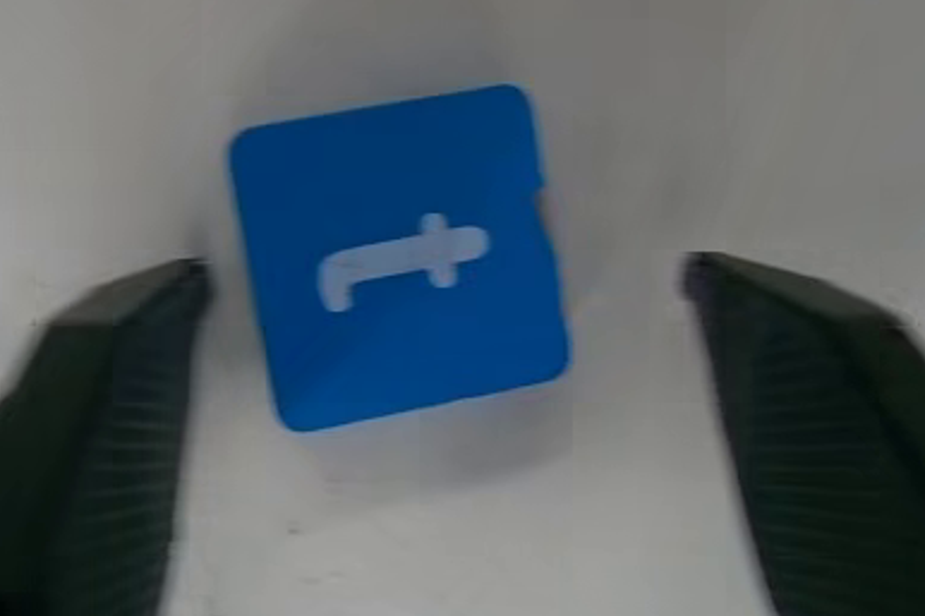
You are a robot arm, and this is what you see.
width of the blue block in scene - 30 millimeters
